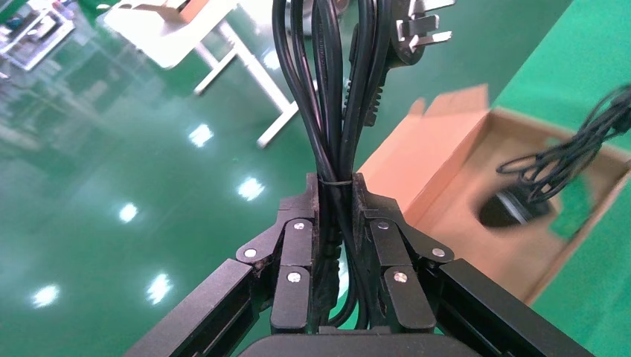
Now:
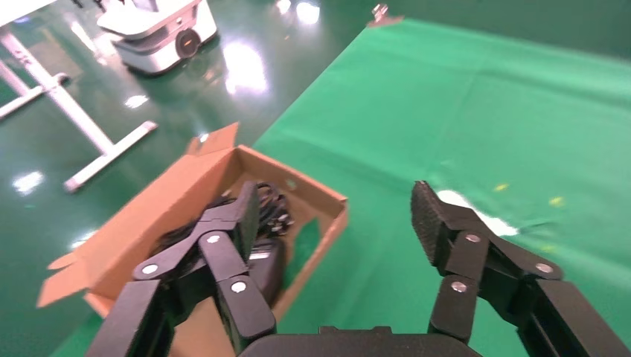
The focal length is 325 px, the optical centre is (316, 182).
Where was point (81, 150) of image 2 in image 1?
[263, 111]
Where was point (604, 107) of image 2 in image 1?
out of view
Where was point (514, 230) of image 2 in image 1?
out of view
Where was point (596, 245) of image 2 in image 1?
out of view
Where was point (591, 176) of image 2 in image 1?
out of view
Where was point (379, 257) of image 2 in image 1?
out of view
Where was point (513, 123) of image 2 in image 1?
out of view
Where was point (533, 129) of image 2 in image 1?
out of view
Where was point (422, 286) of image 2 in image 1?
out of view
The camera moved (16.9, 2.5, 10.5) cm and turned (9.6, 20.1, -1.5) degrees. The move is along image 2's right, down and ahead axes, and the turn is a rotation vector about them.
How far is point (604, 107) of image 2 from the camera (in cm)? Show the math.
Match in image 1: out of view, so can't triangulate
Depth by eye ≈ 47.8 cm
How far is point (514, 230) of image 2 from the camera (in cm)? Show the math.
Match in image 1: out of view, so can't triangulate
Depth by eye ≈ 37.9 cm
